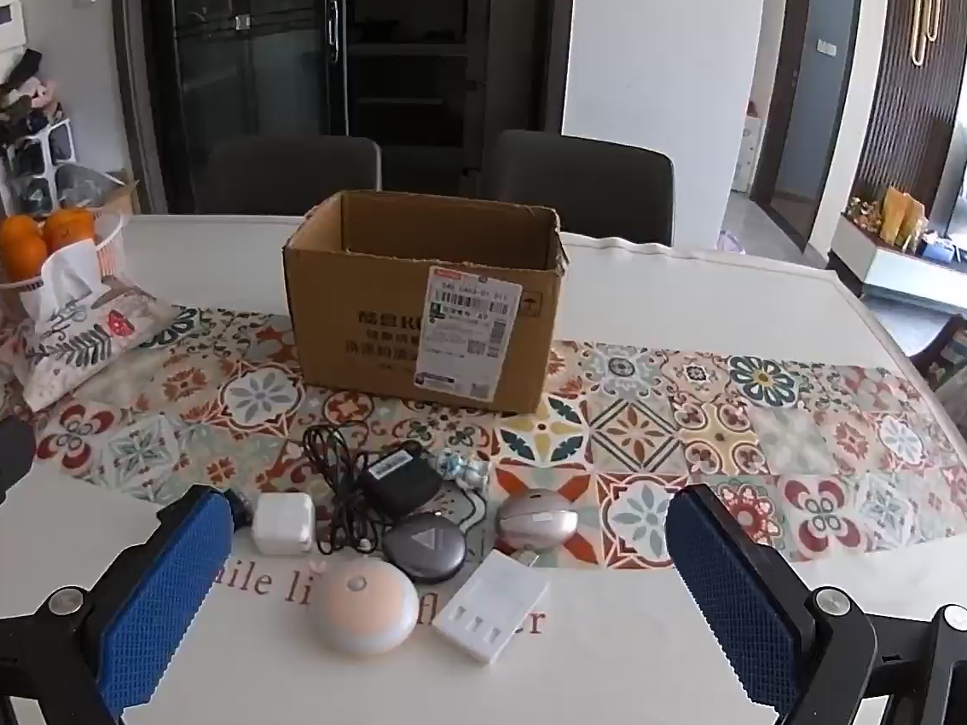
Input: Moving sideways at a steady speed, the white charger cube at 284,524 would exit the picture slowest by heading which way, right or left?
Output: right
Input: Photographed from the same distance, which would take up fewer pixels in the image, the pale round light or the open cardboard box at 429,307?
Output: the pale round light
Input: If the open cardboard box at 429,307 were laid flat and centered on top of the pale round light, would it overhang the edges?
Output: yes
